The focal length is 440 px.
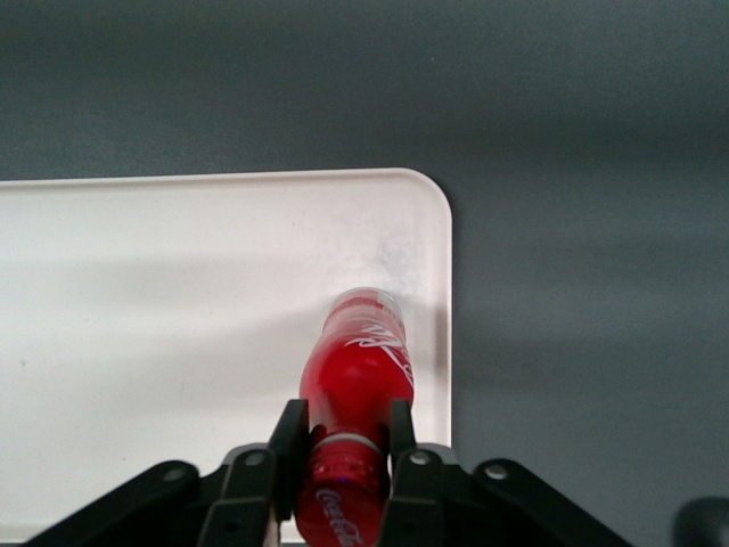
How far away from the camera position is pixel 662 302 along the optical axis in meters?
0.295

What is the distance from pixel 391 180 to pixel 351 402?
0.167m

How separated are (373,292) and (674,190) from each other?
207 millimetres

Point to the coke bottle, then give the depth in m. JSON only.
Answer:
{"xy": [350, 393], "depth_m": 0.165}

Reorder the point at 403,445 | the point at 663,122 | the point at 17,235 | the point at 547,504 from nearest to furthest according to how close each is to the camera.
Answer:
the point at 547,504, the point at 403,445, the point at 663,122, the point at 17,235

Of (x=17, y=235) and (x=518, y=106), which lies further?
(x=17, y=235)

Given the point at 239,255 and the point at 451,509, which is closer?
the point at 451,509

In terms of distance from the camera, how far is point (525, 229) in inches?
11.41

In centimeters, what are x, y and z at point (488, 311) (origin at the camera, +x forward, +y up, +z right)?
(30.0, -2.6, 8.1)

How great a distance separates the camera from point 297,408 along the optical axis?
0.143 meters

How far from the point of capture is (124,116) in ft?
0.940

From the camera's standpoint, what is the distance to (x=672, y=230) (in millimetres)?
287

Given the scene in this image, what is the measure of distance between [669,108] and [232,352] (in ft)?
1.082

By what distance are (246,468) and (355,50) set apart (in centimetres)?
25.5

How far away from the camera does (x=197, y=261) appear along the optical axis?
0.300 m

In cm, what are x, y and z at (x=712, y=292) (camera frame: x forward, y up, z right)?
(29.3, -1.2, 23.1)

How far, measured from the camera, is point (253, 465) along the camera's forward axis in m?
0.107

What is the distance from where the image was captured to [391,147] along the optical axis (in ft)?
0.932
